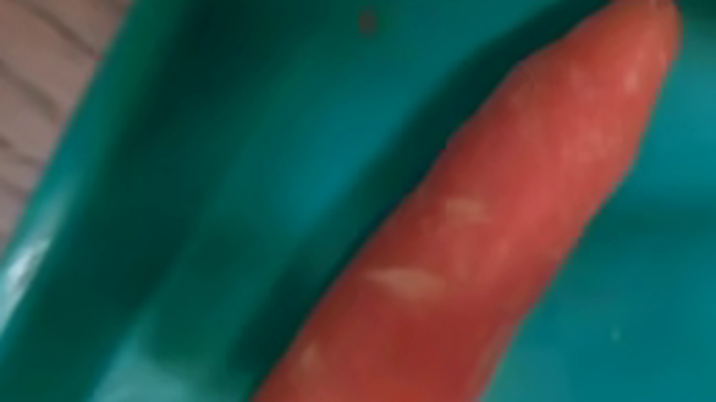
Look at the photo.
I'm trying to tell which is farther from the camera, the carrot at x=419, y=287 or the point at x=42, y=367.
the point at x=42, y=367
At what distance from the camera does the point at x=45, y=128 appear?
approximately 11.3 cm
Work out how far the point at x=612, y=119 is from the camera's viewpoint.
approximately 8.9 cm
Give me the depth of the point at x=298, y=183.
approximately 10.9 cm
